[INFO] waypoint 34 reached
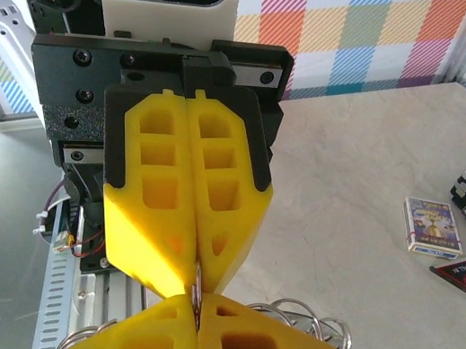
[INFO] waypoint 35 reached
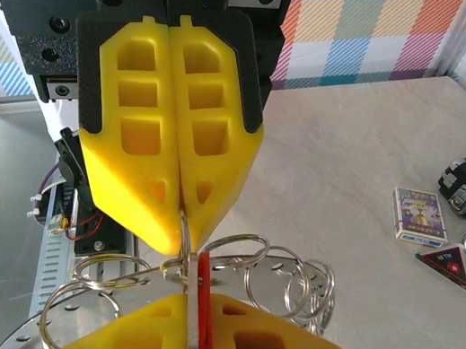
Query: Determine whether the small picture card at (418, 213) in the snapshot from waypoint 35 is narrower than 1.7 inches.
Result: no
